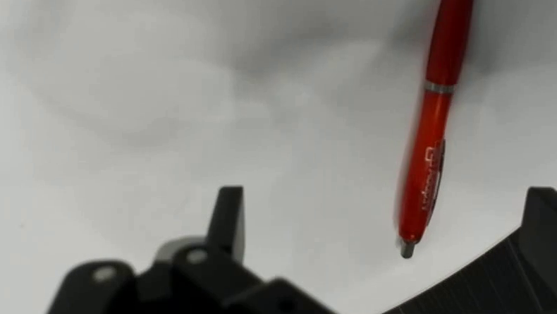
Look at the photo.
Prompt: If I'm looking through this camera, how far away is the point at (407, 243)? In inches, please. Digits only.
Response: 9.7

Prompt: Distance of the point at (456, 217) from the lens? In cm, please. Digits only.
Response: 24.4

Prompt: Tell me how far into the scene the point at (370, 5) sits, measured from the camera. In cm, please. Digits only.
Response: 20.1

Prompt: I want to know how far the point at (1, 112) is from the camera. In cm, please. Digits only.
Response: 22.7

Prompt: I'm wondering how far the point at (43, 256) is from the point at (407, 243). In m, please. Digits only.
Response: 0.181

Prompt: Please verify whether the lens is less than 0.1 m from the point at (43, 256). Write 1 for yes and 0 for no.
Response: 0

